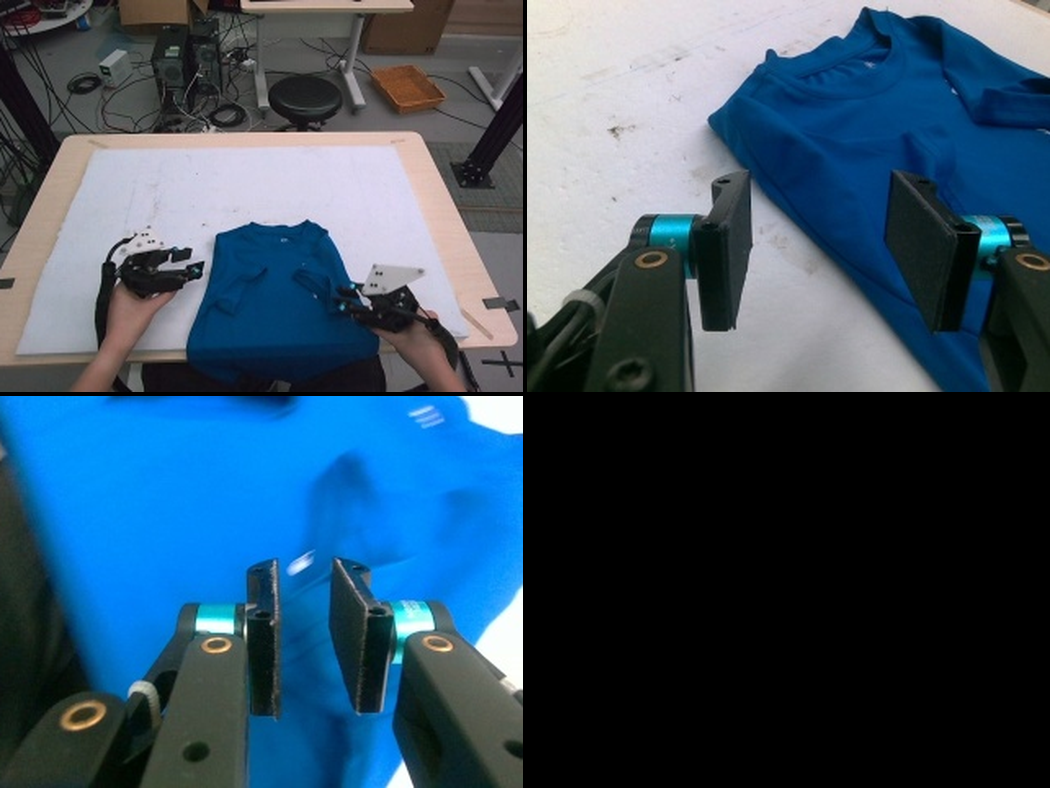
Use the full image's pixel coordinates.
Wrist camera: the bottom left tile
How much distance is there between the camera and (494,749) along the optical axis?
4.9 cm

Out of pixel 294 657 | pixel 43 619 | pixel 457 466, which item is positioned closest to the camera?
pixel 294 657

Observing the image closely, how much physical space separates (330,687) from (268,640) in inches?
2.60

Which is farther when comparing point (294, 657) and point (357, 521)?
point (357, 521)

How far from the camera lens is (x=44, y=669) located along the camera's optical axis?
0.323 m

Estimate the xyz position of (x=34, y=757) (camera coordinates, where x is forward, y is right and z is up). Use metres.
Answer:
(0.049, -0.031, -0.023)

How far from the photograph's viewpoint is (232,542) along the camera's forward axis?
0.164 meters

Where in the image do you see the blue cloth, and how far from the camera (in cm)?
(168, 519), 17.2 cm

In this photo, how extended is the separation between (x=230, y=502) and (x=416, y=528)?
9.1cm

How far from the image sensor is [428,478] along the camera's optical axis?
18.4 cm

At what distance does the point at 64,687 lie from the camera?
1.112 ft

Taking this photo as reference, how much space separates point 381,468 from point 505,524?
0.217ft

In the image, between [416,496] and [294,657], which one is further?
[416,496]

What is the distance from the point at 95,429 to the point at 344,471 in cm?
14.3

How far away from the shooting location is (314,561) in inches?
6.25

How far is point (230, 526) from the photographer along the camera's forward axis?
169 mm

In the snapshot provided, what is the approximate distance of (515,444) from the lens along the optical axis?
0.624 feet

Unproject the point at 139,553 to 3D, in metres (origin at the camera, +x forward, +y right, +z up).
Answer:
(0.163, -0.055, 0.018)
